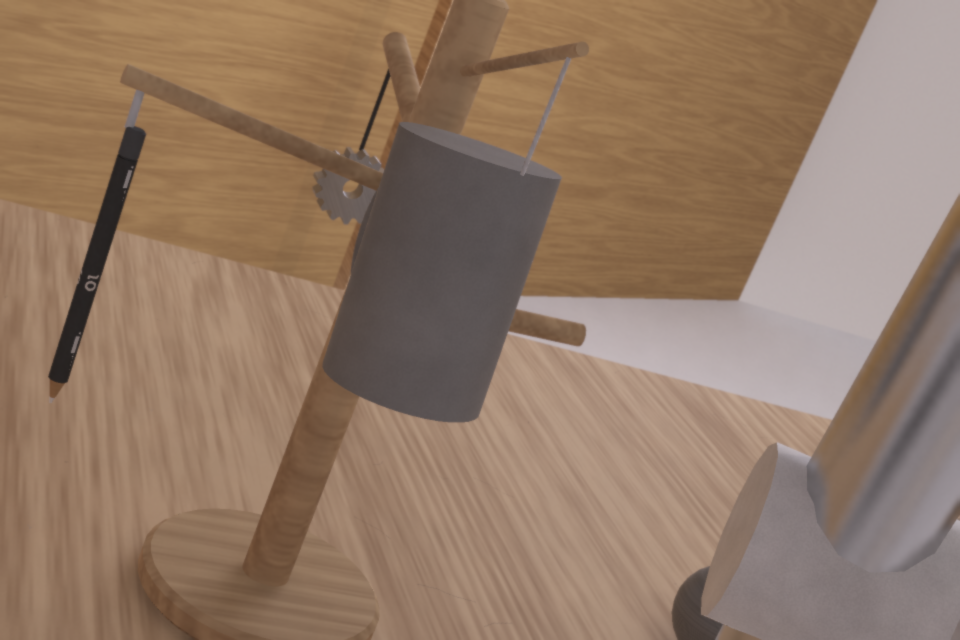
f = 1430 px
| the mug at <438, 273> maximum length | 4 in. |
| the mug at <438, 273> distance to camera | 21 in. |
